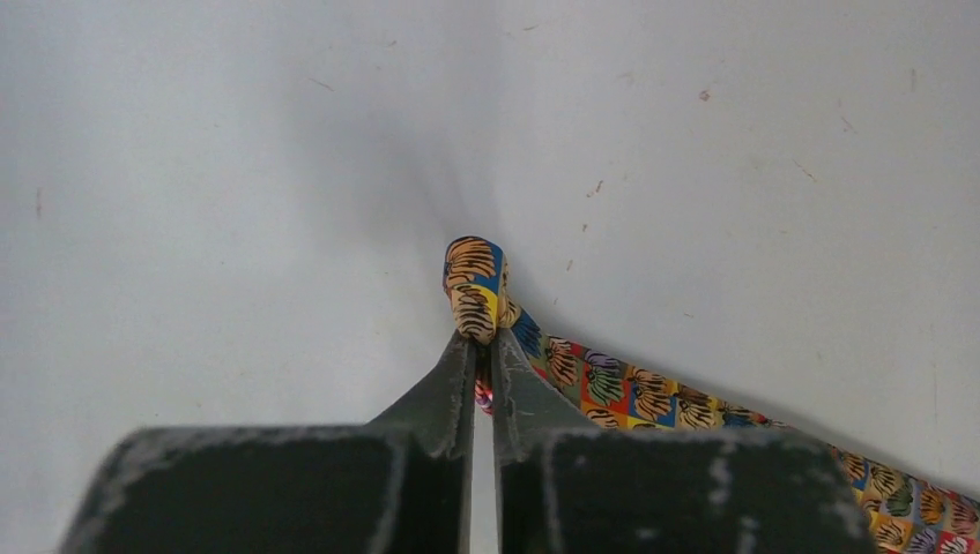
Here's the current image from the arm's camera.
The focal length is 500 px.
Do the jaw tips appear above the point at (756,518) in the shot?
Yes
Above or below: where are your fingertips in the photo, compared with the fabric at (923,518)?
Above
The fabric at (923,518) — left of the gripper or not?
No
